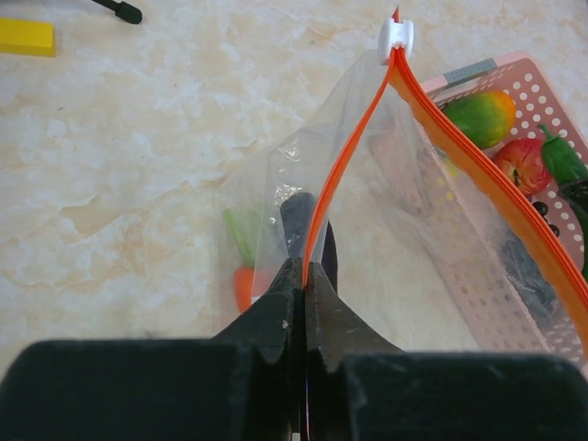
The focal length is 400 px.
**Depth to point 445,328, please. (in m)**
Estimated at 0.396m.

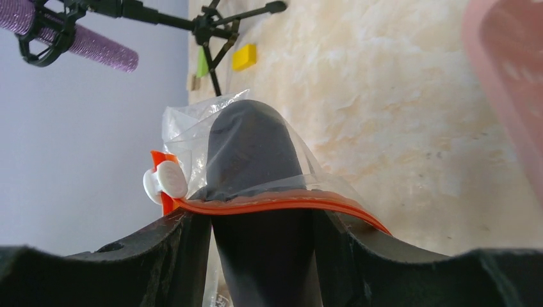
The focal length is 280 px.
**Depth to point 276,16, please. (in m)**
Estimated at 0.338m.

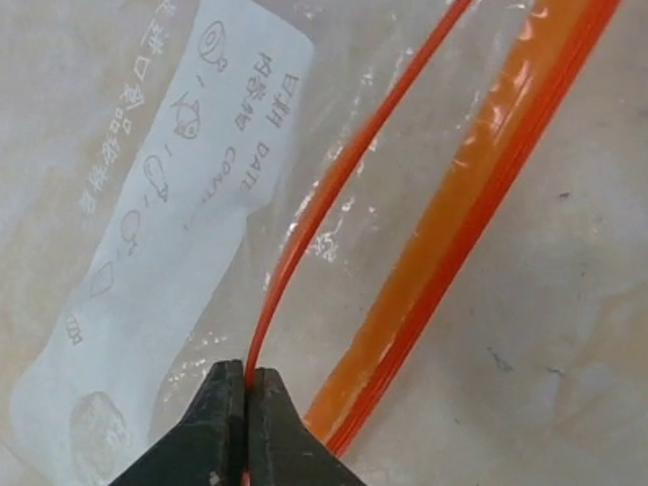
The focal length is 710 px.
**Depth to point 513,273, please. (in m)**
Estimated at 0.168m.

